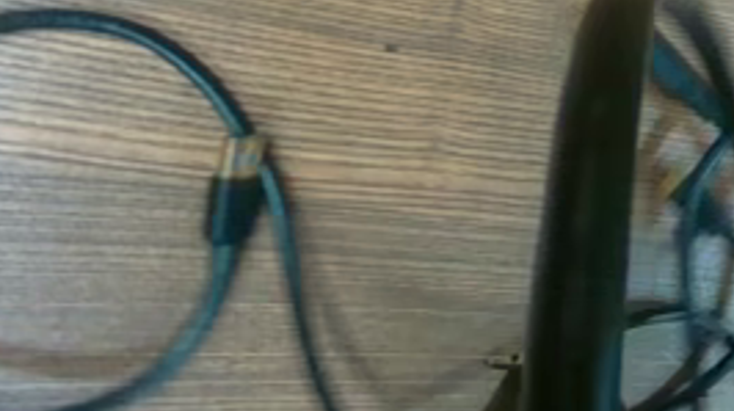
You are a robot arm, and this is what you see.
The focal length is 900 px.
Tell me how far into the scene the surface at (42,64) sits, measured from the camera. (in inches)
10.5 in

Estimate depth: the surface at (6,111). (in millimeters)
269 mm

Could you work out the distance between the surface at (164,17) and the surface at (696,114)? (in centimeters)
18.4 cm

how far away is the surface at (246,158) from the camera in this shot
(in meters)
0.283 m

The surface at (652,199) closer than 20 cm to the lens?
no

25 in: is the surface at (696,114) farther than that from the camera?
no

